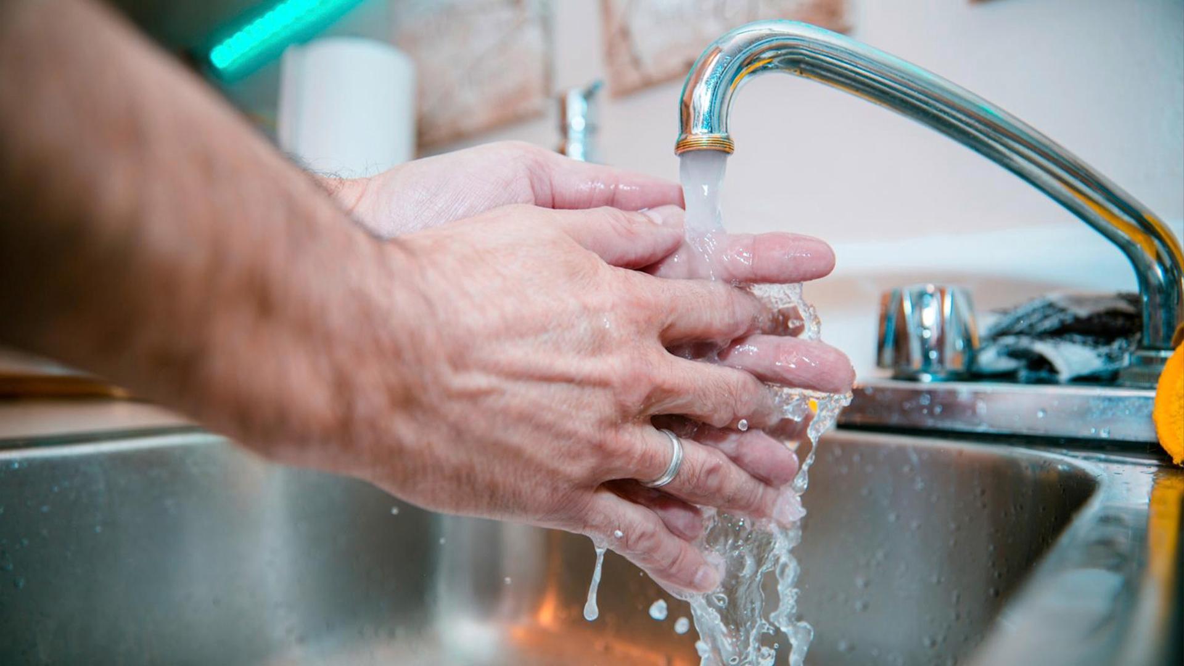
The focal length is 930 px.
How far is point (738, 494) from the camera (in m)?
0.383
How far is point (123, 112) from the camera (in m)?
0.219
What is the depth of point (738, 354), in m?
0.394
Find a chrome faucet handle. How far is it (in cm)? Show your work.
Position in the image: (927, 332)
Opposite edges: (880, 328), (977, 337)
Span in the image = sqrt((977 - 880)^2 + (337 - 328)^2) = 97 px
True span: about 5.3 cm
Depth = focal length * true span / span in the image = 930 * 5.3 / 97 = 50.8 cm
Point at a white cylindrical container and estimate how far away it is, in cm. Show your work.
Position in the image: (347, 105)
Opposite edges: (283, 60), (414, 153)
Span in the image = sqrt((414 - 283)^2 + (153 - 60)^2) = 161 px
True span: about 15.0 cm
Depth = focal length * true span / span in the image = 930 * 15.0 / 161 = 86.6 cm
